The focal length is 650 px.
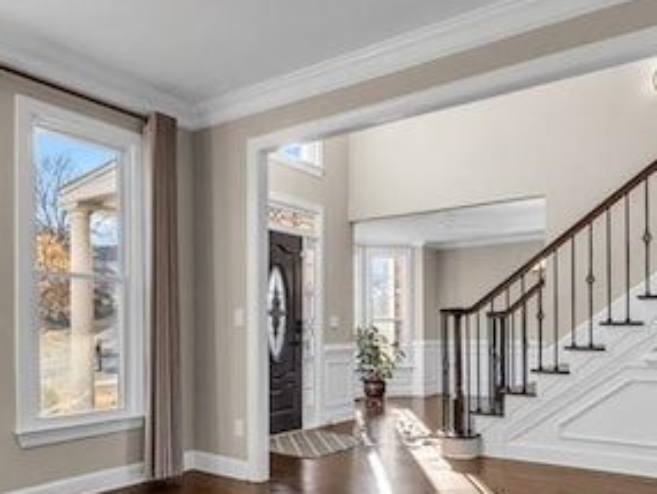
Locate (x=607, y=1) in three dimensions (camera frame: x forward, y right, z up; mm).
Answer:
(3595, 1259, 1129)

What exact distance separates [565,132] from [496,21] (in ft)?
10.8

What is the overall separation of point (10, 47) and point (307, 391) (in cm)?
483

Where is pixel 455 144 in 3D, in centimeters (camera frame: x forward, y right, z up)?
(756, 126, 104)

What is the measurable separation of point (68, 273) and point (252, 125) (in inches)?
68.2

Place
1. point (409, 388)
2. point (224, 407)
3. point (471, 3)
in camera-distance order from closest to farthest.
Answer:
point (471, 3)
point (224, 407)
point (409, 388)

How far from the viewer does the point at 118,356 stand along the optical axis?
4.30 m

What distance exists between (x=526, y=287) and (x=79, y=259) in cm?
607

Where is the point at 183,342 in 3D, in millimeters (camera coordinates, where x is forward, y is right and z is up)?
(4726, -1109, -726)

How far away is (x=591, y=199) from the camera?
21.8 ft

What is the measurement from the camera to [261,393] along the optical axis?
15.1ft

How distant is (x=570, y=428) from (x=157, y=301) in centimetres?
339

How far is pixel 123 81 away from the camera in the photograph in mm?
4345

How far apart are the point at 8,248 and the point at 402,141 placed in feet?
17.2

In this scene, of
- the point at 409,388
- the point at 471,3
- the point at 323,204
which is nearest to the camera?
the point at 471,3

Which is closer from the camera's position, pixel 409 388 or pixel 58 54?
pixel 58 54

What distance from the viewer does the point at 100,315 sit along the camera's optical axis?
4199mm

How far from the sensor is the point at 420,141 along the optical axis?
25.5 ft

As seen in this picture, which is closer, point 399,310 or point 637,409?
point 637,409

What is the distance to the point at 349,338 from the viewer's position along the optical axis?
7.96 meters

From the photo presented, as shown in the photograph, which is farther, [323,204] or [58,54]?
[323,204]

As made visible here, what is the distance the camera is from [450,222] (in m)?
8.79

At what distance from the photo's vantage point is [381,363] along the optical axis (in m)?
8.88
